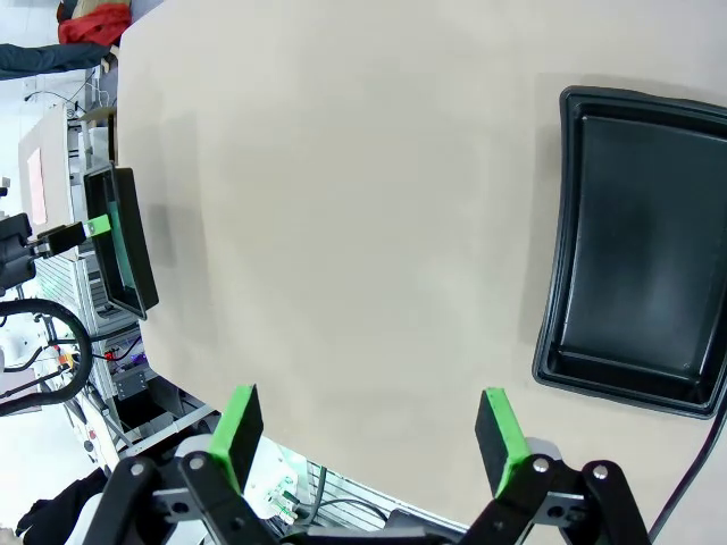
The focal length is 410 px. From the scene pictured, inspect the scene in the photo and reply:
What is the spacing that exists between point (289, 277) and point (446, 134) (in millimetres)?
209

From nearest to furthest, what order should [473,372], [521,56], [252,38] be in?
[521,56], [473,372], [252,38]

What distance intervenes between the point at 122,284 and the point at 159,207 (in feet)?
0.398

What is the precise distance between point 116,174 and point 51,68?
2.590 m

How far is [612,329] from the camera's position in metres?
0.242

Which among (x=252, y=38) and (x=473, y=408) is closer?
(x=473, y=408)

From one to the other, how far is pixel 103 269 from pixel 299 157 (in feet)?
1.114

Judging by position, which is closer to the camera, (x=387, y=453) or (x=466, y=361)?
(x=466, y=361)

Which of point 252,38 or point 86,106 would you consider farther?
point 86,106

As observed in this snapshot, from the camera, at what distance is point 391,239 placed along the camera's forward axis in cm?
32.5

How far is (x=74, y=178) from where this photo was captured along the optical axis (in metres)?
1.167

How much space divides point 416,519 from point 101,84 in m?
3.178

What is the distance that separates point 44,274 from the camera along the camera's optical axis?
1.606m

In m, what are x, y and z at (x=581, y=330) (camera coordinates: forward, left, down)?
(0.255, -0.152, 0.033)

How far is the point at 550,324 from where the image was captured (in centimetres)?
23.9

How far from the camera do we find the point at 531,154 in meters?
0.248

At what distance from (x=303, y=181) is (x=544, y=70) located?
0.739 ft

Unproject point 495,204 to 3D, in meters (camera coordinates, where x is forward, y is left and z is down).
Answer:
(0.271, -0.093, -0.055)

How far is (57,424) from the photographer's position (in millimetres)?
2111

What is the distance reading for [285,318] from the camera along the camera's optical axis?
1.371 ft

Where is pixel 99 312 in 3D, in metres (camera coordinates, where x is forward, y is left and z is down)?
(1.631, 1.242, 0.138)

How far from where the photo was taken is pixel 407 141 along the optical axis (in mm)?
295

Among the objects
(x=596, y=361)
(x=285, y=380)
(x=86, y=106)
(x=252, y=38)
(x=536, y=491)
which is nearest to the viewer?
(x=536, y=491)
